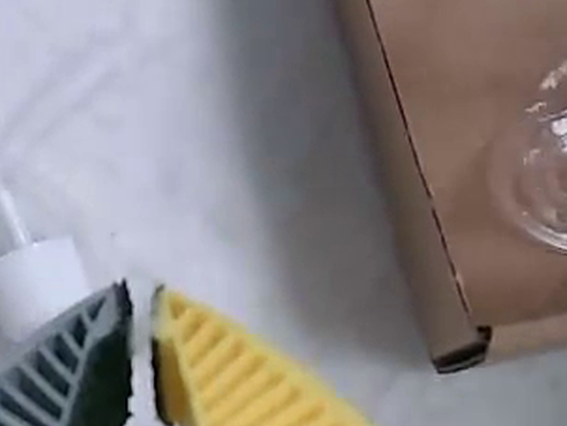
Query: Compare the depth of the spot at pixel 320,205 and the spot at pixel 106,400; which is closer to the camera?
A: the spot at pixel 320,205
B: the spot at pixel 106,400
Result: B
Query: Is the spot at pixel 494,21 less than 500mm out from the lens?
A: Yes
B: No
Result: A
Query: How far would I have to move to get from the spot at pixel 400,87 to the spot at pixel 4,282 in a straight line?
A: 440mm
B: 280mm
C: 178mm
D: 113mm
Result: D
